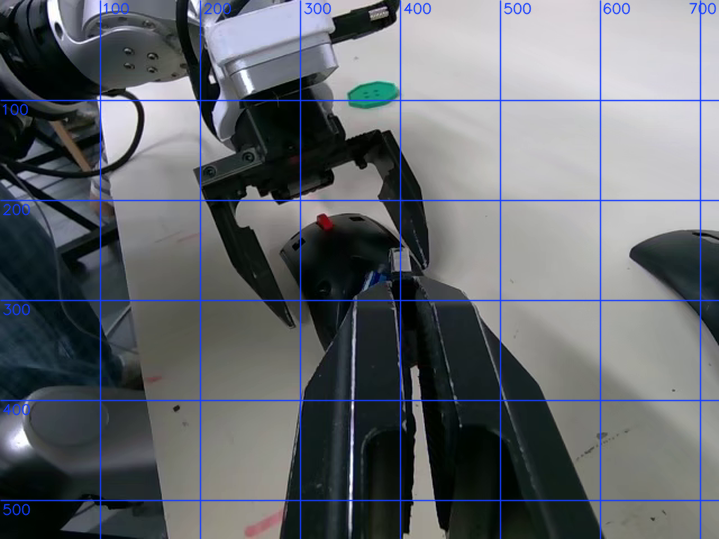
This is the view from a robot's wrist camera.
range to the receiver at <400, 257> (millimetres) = 115
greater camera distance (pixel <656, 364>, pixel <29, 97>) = pixel <29, 97>
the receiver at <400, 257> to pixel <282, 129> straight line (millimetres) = 123
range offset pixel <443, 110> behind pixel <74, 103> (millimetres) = 89
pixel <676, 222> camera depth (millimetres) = 237
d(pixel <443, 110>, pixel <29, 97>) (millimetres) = 295
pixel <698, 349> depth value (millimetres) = 183
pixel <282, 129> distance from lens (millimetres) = 210
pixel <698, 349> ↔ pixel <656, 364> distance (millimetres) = 20
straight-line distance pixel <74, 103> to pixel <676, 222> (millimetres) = 369
